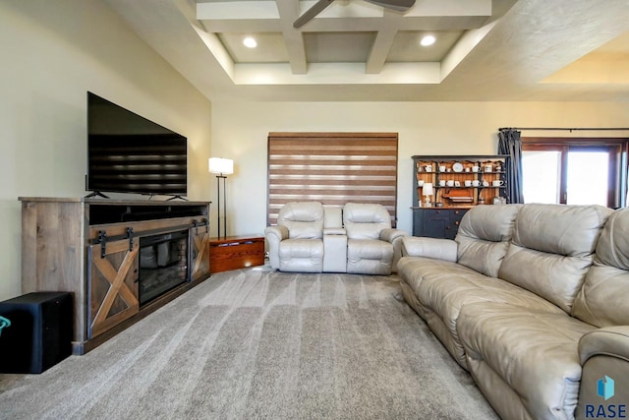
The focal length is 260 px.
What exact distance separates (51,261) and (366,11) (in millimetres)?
3243

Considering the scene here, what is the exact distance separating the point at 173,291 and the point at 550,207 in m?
3.14

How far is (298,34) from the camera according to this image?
2.87 meters

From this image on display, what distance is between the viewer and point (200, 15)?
2615 millimetres

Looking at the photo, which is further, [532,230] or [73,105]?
[73,105]

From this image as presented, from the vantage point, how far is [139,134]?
2.38m

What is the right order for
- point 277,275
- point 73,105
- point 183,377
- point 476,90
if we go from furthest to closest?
point 476,90 > point 277,275 > point 73,105 > point 183,377

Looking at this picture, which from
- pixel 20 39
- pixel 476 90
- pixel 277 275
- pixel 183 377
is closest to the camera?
pixel 183 377

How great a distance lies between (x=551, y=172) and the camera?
4551 mm

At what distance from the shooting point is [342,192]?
4625mm

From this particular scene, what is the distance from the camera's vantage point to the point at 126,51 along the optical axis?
8.58ft

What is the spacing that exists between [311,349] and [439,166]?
392 cm

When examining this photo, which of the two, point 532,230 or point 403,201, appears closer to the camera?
point 532,230

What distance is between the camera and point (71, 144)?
2.06 metres

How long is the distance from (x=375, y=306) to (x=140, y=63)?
351 centimetres

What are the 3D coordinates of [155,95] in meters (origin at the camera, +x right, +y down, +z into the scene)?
(-1.89, -1.36, 3.10)

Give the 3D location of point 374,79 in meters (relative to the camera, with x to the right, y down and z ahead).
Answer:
(0.89, -1.93, 3.84)

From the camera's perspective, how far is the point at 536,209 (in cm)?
179

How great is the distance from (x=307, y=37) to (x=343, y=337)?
131 inches

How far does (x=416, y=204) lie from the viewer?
4.45 m

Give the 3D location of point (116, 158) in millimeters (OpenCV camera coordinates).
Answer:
(-1633, -421, 2145)

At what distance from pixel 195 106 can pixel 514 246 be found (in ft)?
14.4

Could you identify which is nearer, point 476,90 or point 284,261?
point 284,261
